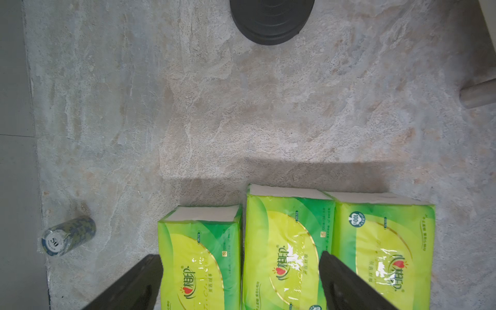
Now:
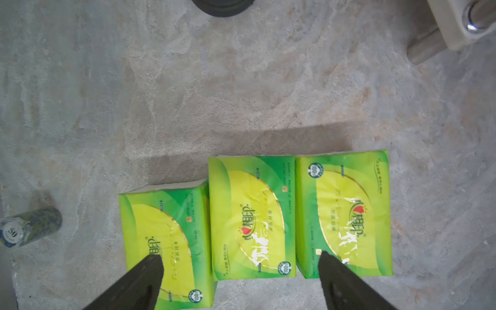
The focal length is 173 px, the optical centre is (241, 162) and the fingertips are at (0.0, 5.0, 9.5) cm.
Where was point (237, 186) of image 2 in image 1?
[274, 226]
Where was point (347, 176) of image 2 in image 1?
[389, 229]
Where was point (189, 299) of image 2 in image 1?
out of view
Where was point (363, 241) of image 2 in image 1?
[400, 296]
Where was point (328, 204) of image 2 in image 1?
[367, 255]
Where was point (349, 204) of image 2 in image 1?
[389, 257]
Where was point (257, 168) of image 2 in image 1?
[296, 210]
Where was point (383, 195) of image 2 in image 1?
[426, 252]
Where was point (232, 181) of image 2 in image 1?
[270, 221]
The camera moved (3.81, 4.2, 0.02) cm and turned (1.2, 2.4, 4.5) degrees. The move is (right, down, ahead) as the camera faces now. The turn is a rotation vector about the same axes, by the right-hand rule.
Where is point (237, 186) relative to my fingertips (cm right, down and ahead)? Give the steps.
In image 1: (274, 226)
Lens distortion: small
With the camera's turn undone = (274, 226) rotated by (-1.2, -2.4, -4.5) degrees = (272, 227)
Disparity in y = 227 - 186 = 41 px
Pixels from centre = 227 - 162 = 65 px
Depth = (focal length × move down - pixels from centre × move ahead) / disparity = (173 × 4.2 - 65 × 0.02) / 41 = (726.6 - 1.3) / 41 = 725.3 / 41 = 17.7 cm
Right of the camera ≈ -0.4 cm
Down from the camera ≈ 2.2 cm
Offset = (right, down, depth) - fingertips = (-0.4, 2.2, 17.7) - (0.0, 5.0, 9.5) = (-0.4, -2.8, 8.2) cm
Would closing now pinch that exact spot? no
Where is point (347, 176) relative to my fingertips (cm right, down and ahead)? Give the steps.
In image 1: (389, 229)
Lens distortion: small, but non-square pixels can throw off triangulation
Depth by eye ≈ 18.2 cm
Right of the camera ≈ 11.2 cm
Down from the camera ≈ 1.3 cm
Offset = (right, down, depth) - fingertips = (11.2, 1.3, 18.2) - (0.0, 5.0, 9.5) = (11.2, -3.7, 8.7) cm
Would closing now pinch that exact spot? no
